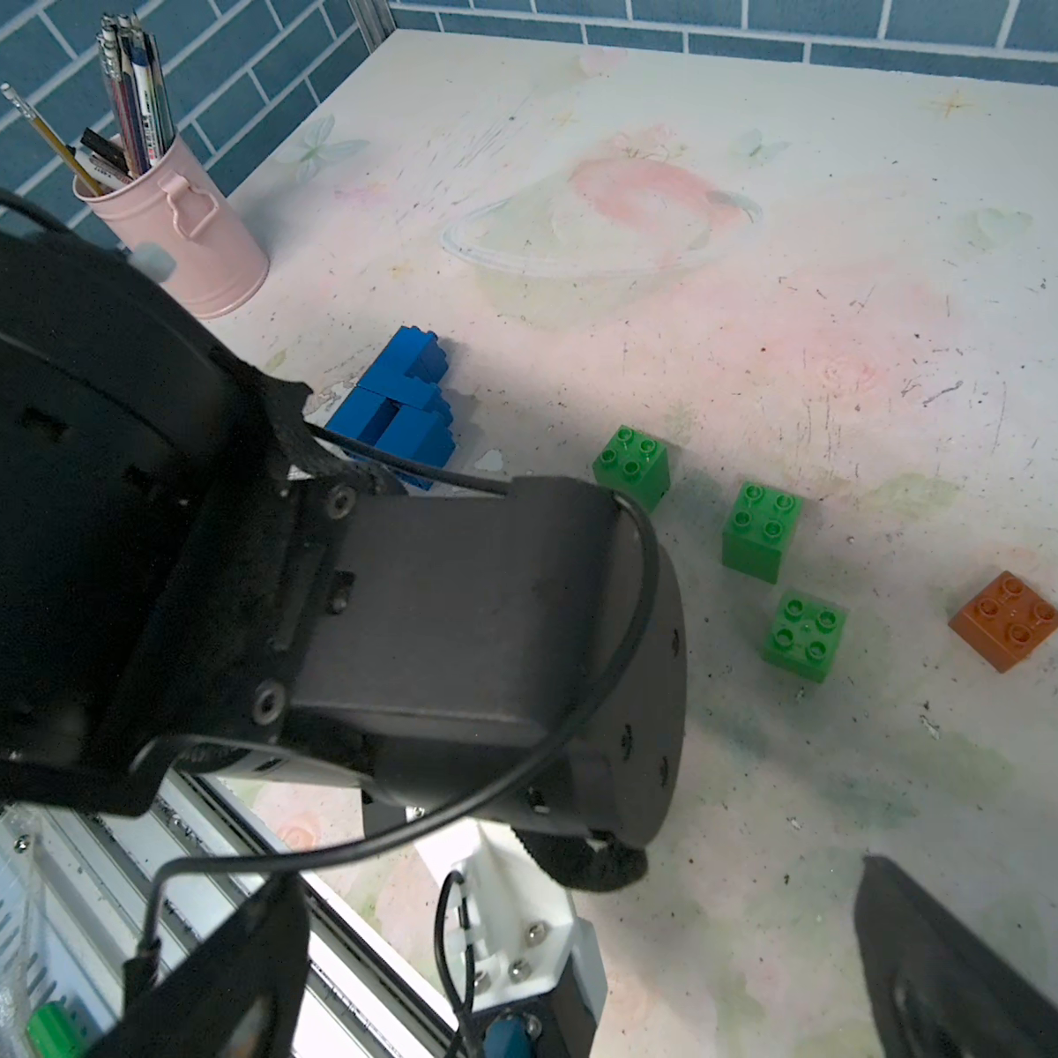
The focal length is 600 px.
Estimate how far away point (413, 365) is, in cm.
43.2
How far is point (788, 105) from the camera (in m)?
0.503
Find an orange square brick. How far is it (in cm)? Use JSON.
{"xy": [1008, 619], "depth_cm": 28.0}
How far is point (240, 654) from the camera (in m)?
0.108
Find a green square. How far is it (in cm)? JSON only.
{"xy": [801, 644], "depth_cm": 29.7}
